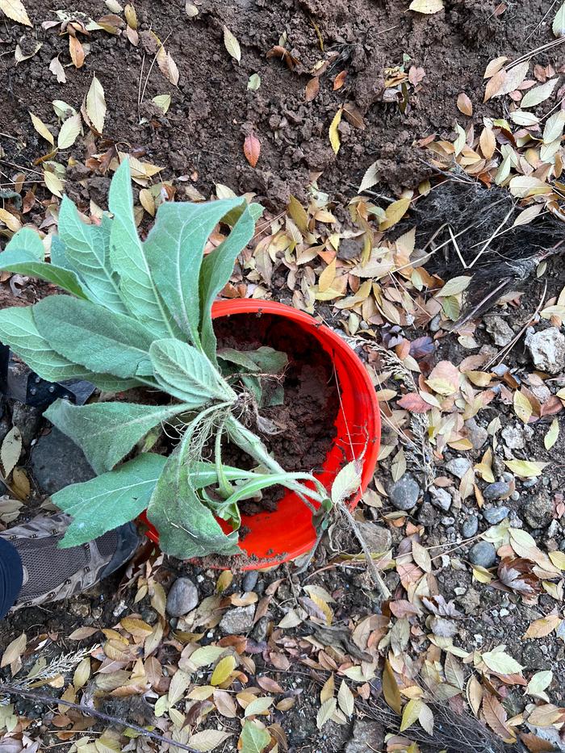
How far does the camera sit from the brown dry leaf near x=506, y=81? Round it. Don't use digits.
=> ninety centimetres
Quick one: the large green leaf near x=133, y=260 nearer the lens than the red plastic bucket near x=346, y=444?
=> yes
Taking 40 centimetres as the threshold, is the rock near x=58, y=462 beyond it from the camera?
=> yes
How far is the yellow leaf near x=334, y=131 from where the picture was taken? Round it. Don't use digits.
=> eighty-nine centimetres
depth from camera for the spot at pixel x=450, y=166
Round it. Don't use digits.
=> ninety centimetres
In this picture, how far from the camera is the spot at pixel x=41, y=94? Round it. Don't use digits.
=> eighty-nine centimetres
